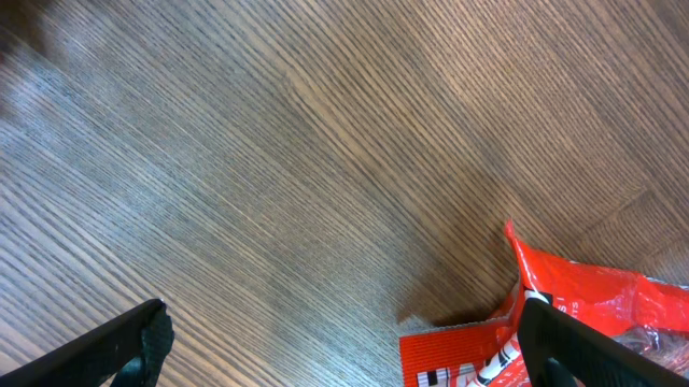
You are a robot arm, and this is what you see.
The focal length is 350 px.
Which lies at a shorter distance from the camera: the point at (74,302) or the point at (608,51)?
Between the point at (74,302) and the point at (608,51), the one more in the foreground is the point at (608,51).
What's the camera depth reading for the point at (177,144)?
The depth of the point at (177,144) is 16.6 cm.
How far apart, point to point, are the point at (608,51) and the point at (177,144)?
Straight-line distance, the point at (608,51) to the point at (177,144): 20.5 cm.
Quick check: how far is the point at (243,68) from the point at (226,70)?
A straight line from the point at (243,68) to the point at (226,70) would be 0.8 cm long.
